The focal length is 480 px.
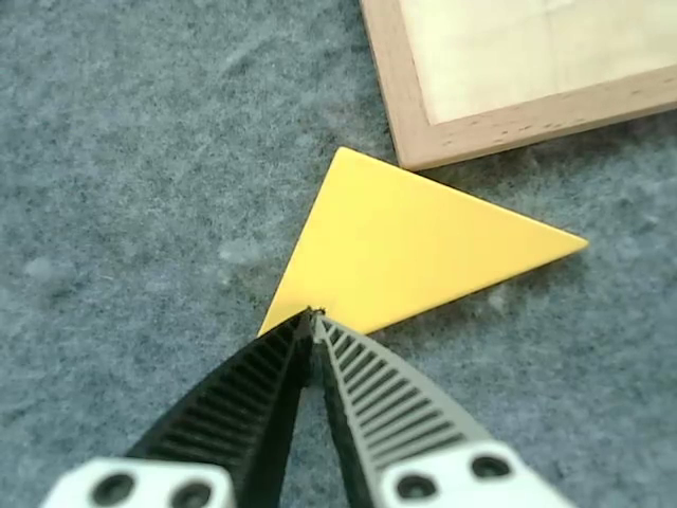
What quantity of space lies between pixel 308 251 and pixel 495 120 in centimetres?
5.9

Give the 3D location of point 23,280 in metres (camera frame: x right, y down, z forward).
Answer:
(-0.093, 0.008, 0.142)

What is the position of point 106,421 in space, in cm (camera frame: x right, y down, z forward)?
(-6.6, 4.8, 13.7)

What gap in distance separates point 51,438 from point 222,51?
0.402 feet

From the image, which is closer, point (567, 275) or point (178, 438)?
point (178, 438)

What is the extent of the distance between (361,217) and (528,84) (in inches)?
2.20

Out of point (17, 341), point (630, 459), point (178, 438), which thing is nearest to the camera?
point (178, 438)

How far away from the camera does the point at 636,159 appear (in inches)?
4.86

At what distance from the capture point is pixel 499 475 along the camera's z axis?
73 mm

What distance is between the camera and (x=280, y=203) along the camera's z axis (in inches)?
5.31

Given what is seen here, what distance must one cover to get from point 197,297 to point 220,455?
6.2 centimetres

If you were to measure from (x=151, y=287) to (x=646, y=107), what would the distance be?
139mm

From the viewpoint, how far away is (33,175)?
0.144 metres

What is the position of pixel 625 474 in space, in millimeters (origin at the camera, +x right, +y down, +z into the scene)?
(72, 55, 119)

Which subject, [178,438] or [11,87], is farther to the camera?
[11,87]

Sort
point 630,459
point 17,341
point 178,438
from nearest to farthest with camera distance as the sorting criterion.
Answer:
point 178,438 → point 630,459 → point 17,341

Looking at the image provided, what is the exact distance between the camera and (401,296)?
0.395 ft

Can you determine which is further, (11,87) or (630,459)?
(11,87)

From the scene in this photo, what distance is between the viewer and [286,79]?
13.6cm

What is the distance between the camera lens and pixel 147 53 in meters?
0.142

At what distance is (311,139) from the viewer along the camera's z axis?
0.442ft

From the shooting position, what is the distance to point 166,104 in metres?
0.140

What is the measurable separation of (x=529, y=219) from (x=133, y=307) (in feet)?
0.363
